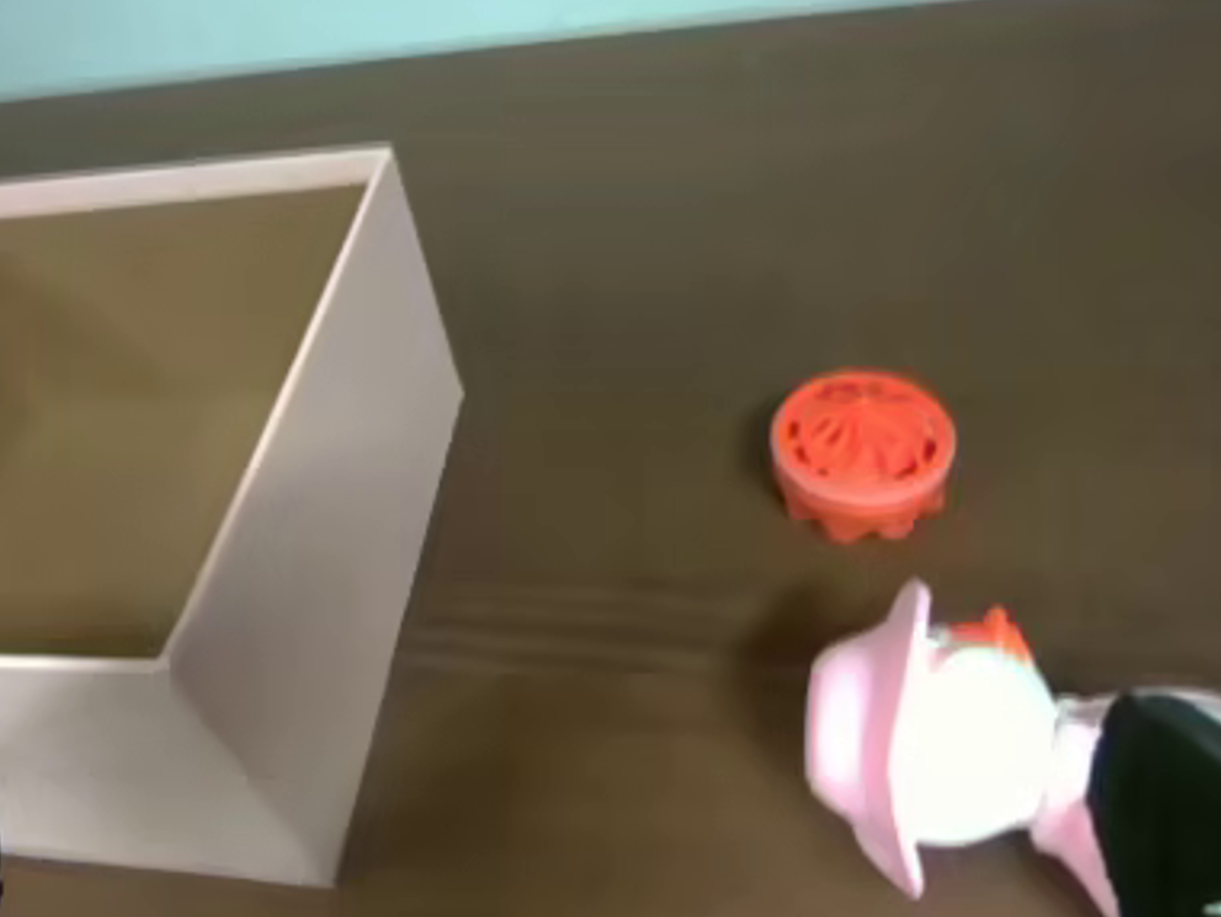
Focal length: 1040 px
**Suppose a robot drags the orange toy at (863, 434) a little to the right. Relative to the image, is that away from the centre or toward the centre?**
away from the centre

**Should the camera pan right to bring the orange toy to the centre of the shot?**
yes

